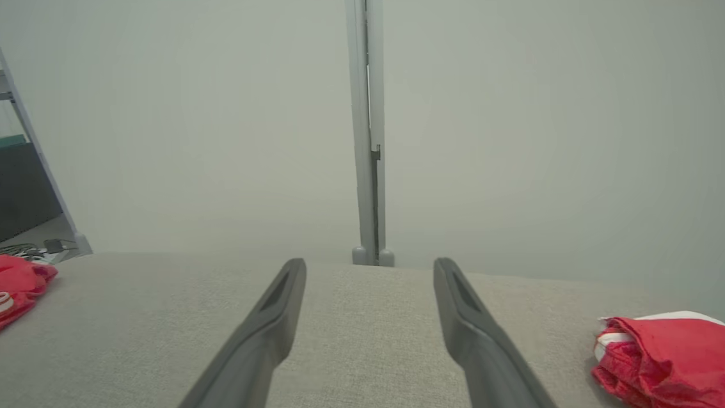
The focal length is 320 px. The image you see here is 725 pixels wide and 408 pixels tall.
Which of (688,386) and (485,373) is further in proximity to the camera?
(688,386)

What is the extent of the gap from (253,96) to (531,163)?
2.064 ft

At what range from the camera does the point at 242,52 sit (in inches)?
28.65

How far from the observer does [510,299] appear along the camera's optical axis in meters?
0.394

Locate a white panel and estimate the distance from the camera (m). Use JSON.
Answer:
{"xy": [200, 135], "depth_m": 0.817}

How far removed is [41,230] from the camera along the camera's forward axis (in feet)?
5.535

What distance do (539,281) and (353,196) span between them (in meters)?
0.460

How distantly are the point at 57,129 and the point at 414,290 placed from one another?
3.642ft

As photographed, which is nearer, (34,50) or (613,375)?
(613,375)

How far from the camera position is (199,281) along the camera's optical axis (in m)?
0.460

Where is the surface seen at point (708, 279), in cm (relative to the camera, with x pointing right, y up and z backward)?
(74.0, -15.9, -63.0)

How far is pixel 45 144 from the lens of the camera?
92.6cm

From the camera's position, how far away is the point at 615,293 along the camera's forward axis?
1.341 ft

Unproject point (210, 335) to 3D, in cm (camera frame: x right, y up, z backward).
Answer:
(-17.2, -14.7, -33.9)

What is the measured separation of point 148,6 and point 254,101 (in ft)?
1.019

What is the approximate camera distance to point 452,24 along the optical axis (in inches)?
24.18

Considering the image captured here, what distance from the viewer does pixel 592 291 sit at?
1.348 ft

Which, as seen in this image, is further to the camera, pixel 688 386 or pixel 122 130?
pixel 122 130
